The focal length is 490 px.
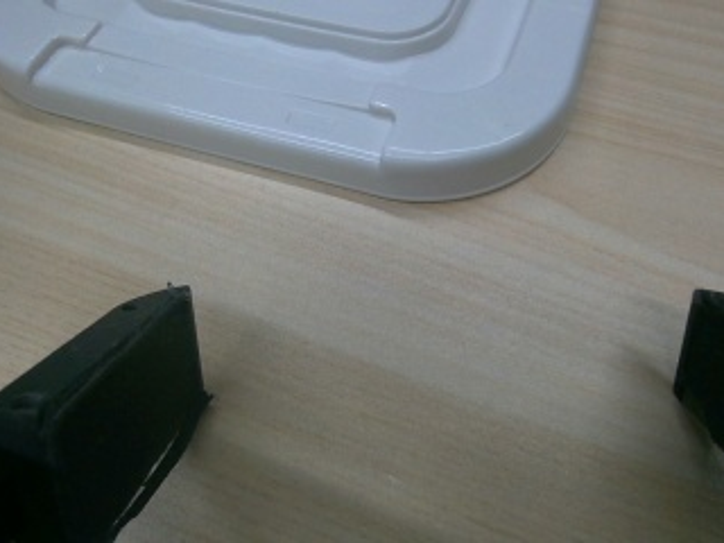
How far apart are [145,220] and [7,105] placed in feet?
0.197

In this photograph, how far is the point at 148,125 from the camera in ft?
0.413

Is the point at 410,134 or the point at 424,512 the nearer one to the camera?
the point at 424,512

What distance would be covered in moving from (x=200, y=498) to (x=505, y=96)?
107 millimetres

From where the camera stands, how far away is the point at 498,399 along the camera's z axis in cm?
9.5

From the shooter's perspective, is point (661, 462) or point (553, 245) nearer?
point (661, 462)

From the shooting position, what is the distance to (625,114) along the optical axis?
0.411 feet

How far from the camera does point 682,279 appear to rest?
103 millimetres

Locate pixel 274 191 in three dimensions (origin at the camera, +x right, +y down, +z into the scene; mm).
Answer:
(-21, -19, 121)

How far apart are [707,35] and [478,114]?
0.280 ft

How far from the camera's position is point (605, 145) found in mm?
121

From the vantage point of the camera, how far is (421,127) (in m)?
0.111

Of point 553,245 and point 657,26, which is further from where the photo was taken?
point 657,26

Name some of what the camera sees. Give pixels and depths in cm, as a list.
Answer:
- white lid [288, 78]: 12.5 cm

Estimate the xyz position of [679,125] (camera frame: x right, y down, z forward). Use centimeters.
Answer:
(8.3, -3.8, 12.3)

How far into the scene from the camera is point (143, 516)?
8.7cm

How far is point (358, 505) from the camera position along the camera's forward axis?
0.288 feet

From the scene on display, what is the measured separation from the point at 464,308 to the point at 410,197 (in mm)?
29
